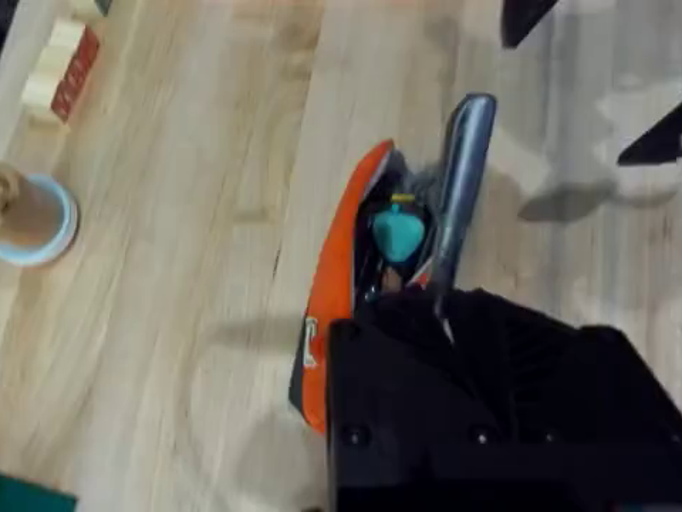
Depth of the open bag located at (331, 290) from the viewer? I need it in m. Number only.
0.364

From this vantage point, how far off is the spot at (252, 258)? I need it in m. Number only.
0.462

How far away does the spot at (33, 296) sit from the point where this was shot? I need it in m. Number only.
0.454

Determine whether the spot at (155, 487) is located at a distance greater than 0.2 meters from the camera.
yes

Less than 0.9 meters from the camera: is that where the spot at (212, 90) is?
yes

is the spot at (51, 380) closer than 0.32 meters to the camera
no

